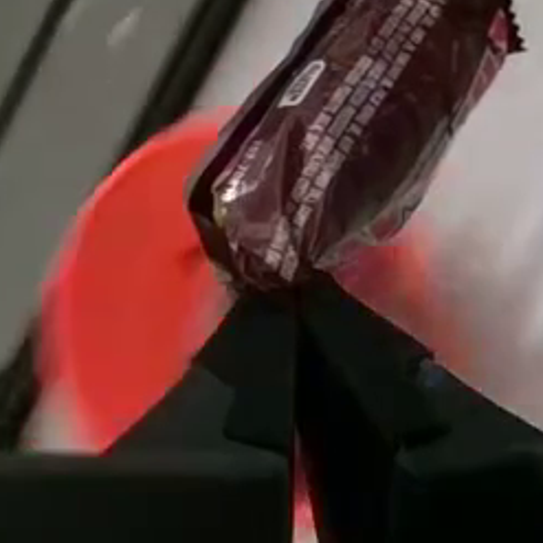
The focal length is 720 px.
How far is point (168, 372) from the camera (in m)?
0.314
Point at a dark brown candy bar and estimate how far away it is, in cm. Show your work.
Location: (308, 185)
Endpoints: (294, 44), (440, 157)
Size in the image = √((440 - 294)² + (157 - 44)²) = 185 px
Real size ≈ 2.6 cm
Distance = focal length × real size / size in the image = 720 × 2.6 / 185 = 10.1 cm
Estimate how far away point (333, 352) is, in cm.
7.8
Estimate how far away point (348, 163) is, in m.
0.094
